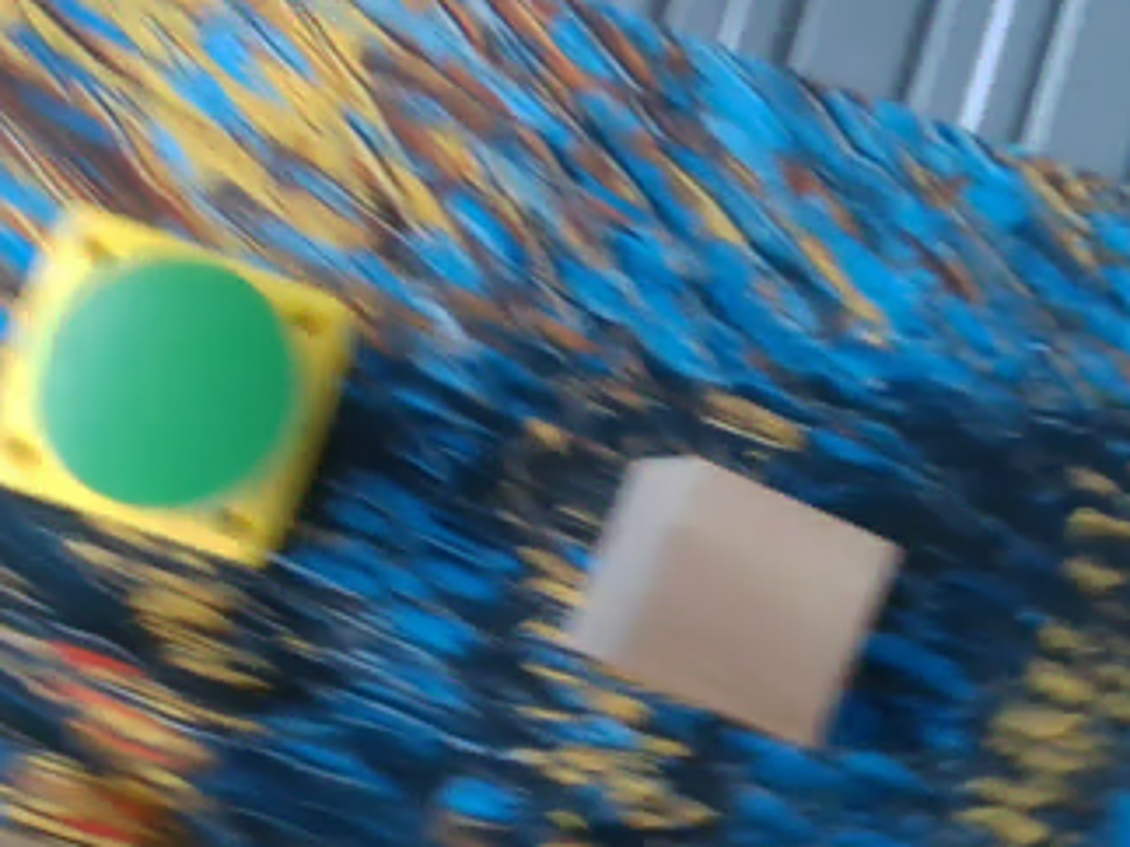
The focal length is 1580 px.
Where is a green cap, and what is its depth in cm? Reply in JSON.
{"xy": [169, 379], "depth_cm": 35.6}
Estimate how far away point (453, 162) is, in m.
0.45
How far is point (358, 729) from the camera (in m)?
0.45
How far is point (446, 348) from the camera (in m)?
0.45
